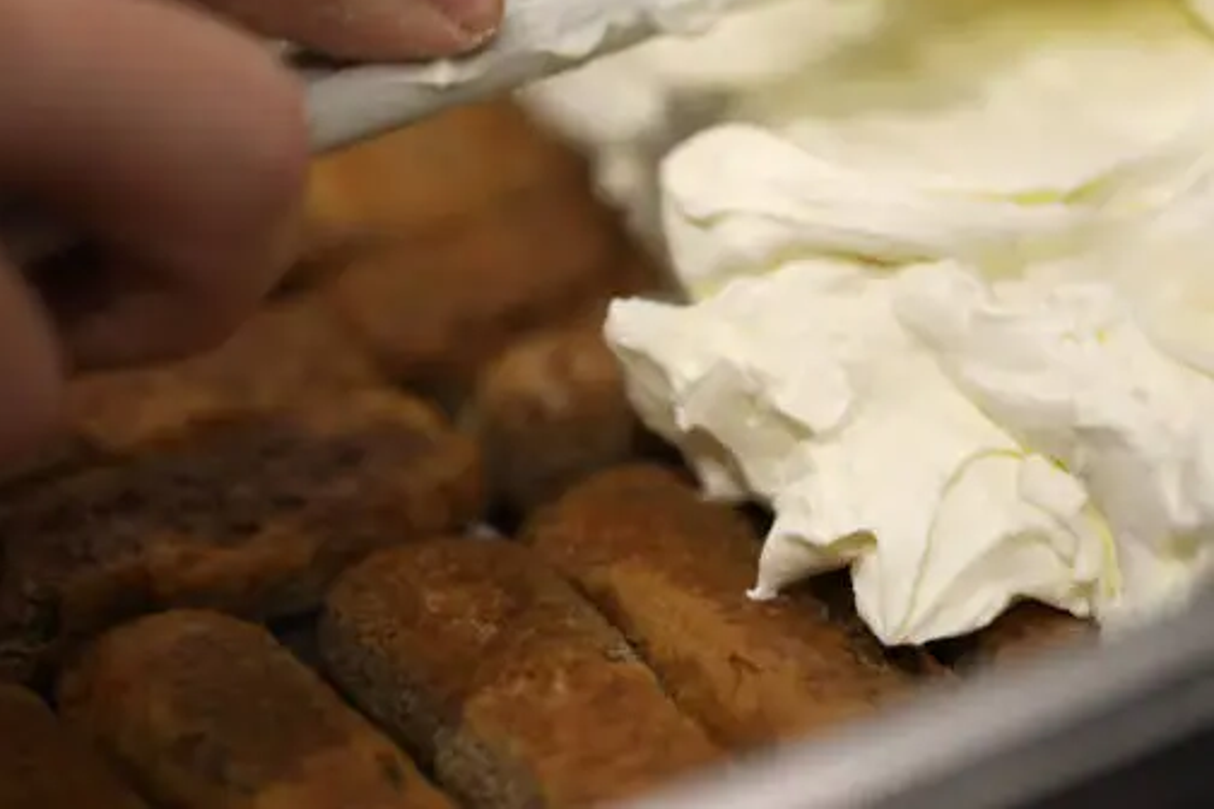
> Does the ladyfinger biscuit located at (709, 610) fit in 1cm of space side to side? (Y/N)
N.
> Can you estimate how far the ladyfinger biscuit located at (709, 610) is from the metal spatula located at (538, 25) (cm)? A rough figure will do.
About 9cm.
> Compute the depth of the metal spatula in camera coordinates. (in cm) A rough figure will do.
The camera is 48cm from the metal spatula.
